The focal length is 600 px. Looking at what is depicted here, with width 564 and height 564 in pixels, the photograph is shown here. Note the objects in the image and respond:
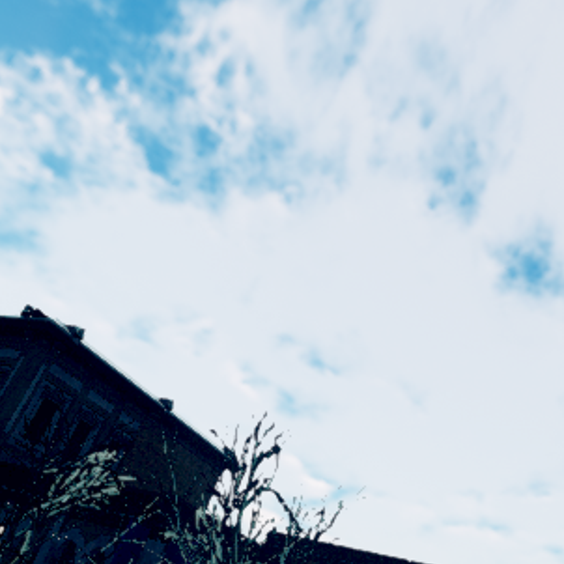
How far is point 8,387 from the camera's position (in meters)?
19.3

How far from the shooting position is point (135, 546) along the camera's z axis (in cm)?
1361

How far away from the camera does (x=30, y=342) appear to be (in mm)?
20128

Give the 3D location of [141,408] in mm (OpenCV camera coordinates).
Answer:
(-5153, 4956, 23242)

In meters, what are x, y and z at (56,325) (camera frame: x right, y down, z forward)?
(-6.68, 1.58, 19.72)

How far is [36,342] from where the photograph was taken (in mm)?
20048

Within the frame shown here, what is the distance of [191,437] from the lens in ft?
82.3

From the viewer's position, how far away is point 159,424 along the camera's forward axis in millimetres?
24041

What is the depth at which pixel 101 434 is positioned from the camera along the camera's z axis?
21.7 m

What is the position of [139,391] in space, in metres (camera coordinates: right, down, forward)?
(-5.01, 4.16, 22.45)

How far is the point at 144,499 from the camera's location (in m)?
15.1

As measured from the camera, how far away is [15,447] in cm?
1905
